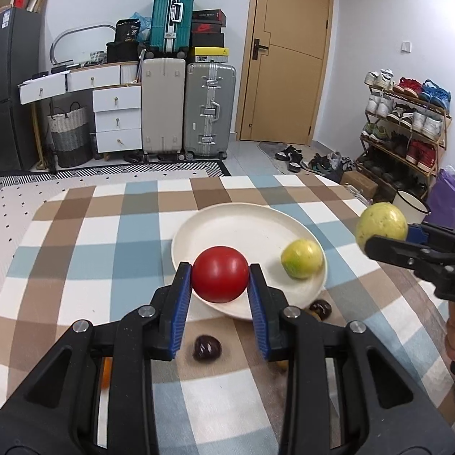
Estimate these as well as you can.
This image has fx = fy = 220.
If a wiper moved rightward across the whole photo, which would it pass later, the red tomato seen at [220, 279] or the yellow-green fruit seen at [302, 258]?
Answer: the yellow-green fruit
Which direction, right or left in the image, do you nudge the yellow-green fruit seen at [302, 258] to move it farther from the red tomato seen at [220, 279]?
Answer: right
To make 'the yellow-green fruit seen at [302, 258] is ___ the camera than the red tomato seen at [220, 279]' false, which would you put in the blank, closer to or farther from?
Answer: closer to
